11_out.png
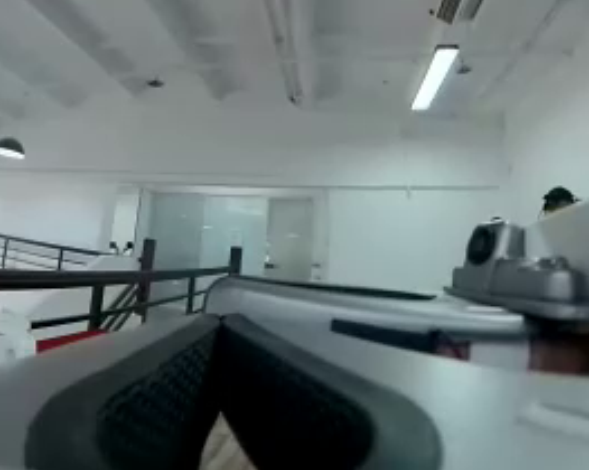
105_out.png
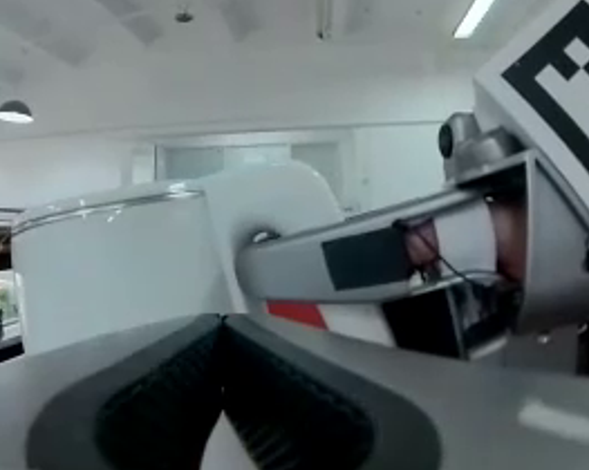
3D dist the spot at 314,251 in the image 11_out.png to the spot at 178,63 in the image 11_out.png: 3.84 metres
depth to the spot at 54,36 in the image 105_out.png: 3.42 metres
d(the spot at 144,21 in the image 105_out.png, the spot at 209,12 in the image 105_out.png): 0.99 metres
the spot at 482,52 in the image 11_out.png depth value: 2.92 metres
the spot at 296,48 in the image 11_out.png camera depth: 3.17 metres
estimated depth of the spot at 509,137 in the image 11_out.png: 4.09 metres
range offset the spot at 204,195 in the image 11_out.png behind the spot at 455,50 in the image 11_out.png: 4.03 metres
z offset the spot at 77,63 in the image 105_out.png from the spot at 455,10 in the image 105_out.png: 0.65 metres
